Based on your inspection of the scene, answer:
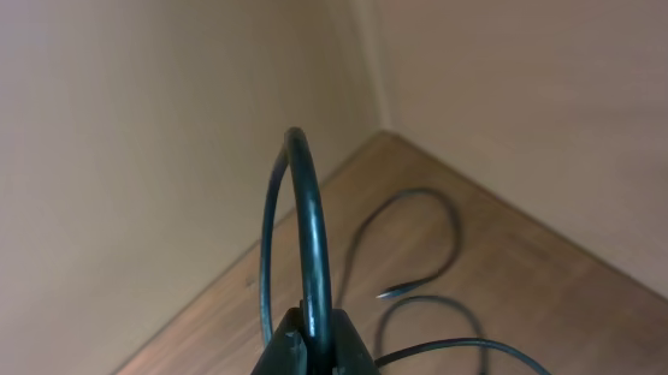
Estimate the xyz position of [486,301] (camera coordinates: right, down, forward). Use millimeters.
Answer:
(203, 152, 528)

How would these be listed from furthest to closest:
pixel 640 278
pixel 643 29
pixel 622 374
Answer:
pixel 640 278 > pixel 622 374 > pixel 643 29

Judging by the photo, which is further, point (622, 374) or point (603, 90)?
point (622, 374)

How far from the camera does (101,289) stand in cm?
51.5

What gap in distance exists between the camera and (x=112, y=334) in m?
0.573

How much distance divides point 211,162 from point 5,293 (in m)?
0.278

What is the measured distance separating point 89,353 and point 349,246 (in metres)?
0.422

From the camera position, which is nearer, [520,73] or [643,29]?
[643,29]

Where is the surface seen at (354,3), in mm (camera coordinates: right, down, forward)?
(27, -245, 514)

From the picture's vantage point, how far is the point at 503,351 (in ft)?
1.610

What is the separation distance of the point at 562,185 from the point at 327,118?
0.334 metres

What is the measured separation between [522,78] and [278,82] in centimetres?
29.1

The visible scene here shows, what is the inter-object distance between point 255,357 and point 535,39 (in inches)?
20.89

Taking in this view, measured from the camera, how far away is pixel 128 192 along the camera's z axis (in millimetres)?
464

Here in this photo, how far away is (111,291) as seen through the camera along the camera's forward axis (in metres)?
0.528

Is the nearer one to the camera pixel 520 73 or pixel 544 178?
pixel 520 73

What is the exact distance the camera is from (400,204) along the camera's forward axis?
0.643 metres

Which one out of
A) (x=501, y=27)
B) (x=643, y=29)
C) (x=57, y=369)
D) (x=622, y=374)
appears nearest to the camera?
(x=643, y=29)

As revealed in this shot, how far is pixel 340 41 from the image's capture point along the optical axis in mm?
545

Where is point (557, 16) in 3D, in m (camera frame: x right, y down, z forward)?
(0.188, -0.144, 0.332)

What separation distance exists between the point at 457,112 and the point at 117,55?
408 millimetres

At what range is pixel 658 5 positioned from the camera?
0.277m

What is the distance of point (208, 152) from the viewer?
0.507 meters
